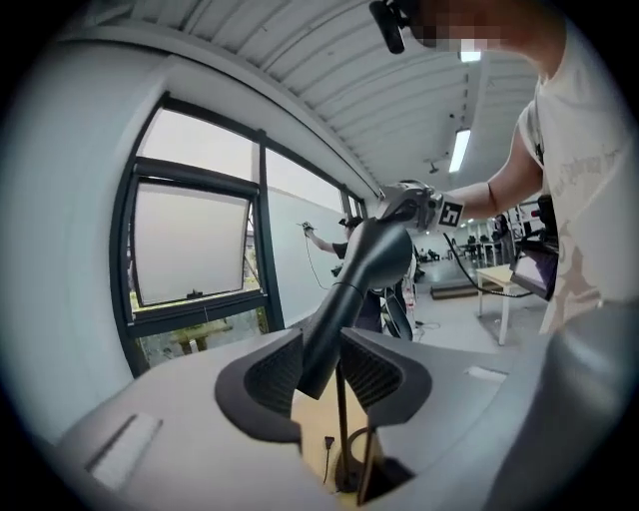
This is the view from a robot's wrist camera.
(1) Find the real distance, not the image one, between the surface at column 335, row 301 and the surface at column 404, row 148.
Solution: 296.0 cm
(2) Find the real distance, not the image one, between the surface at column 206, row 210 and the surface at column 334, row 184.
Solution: 203.3 cm
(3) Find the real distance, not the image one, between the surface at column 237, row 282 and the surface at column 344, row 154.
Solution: 208.9 cm
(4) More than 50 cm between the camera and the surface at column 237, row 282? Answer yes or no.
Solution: Yes
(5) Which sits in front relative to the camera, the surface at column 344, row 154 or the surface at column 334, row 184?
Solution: The surface at column 344, row 154
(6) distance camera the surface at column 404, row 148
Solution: 202.3 cm
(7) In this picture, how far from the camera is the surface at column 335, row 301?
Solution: 16.3 cm
